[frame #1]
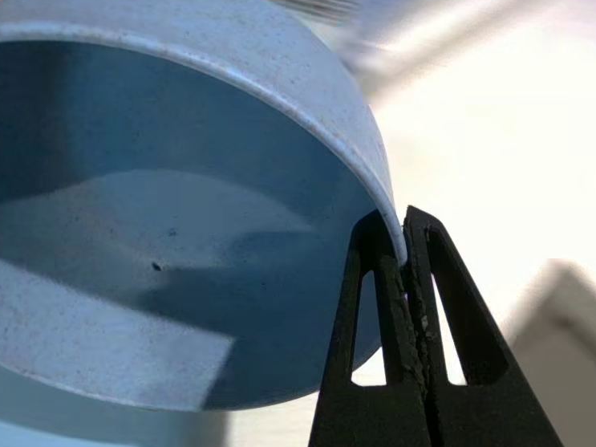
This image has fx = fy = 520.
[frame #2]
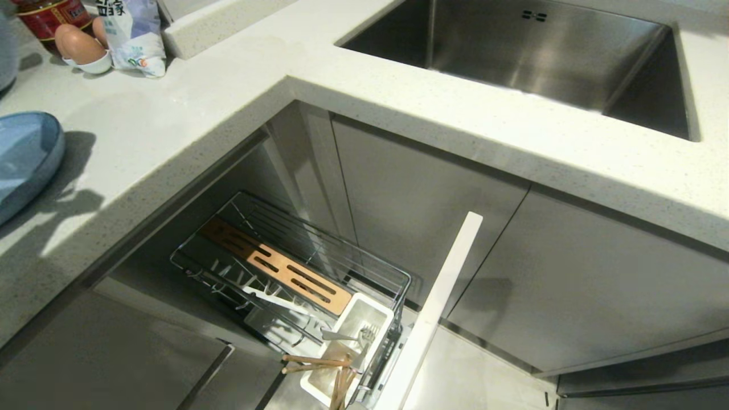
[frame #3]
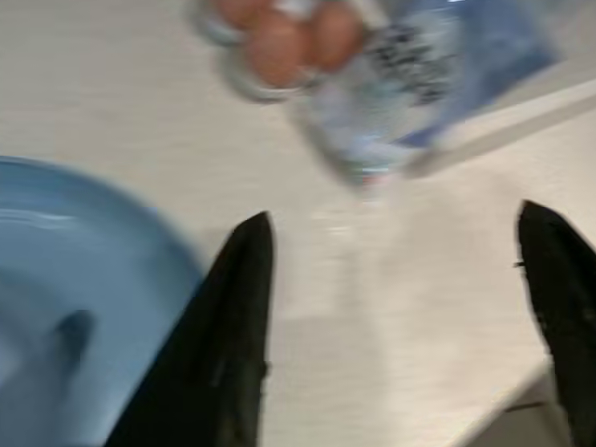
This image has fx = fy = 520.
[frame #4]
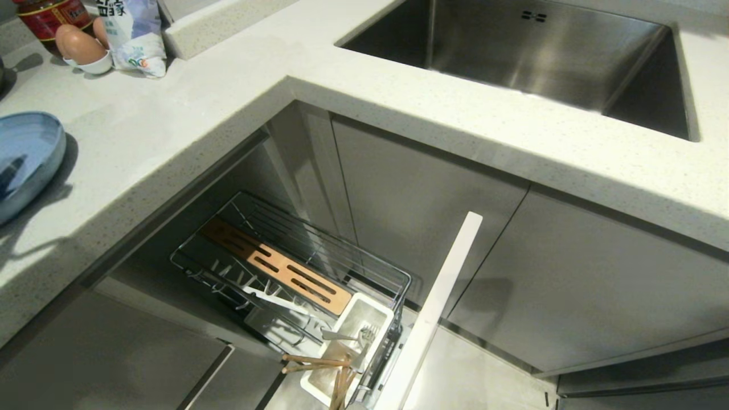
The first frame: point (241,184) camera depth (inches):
7.1
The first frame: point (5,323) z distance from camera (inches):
6.1
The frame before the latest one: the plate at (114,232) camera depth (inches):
11.2
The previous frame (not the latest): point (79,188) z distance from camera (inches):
11.0
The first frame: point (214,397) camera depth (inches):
6.5
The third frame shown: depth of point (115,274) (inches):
10.9
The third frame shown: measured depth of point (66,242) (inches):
11.0
